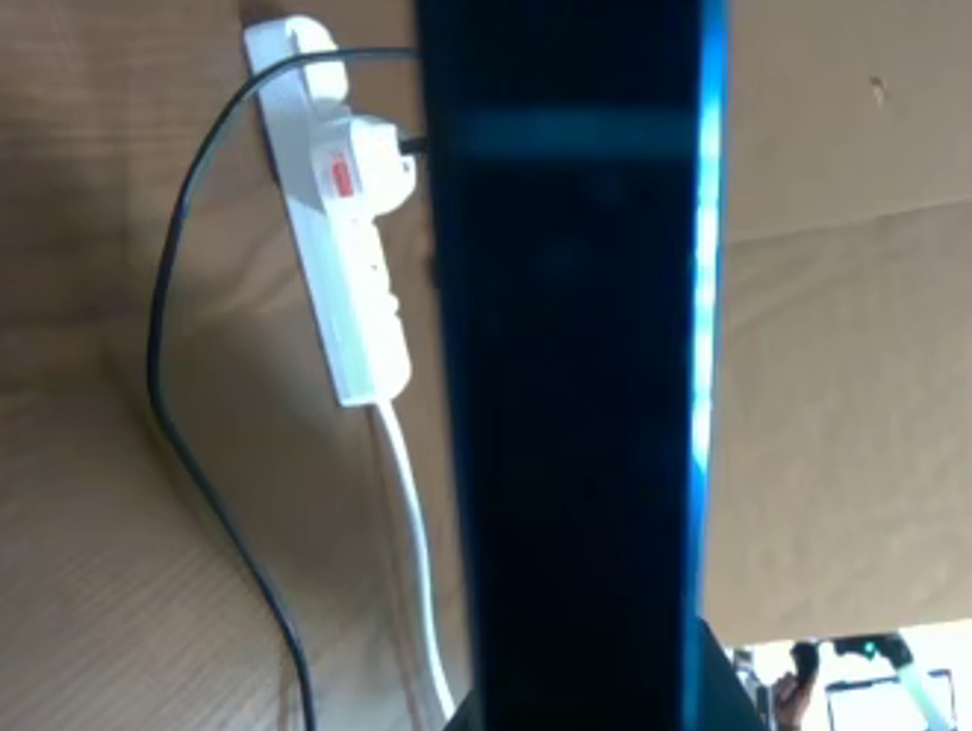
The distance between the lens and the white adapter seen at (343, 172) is 48.4 cm.
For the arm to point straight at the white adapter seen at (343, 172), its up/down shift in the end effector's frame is 7.1 cm down.
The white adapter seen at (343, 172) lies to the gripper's left.
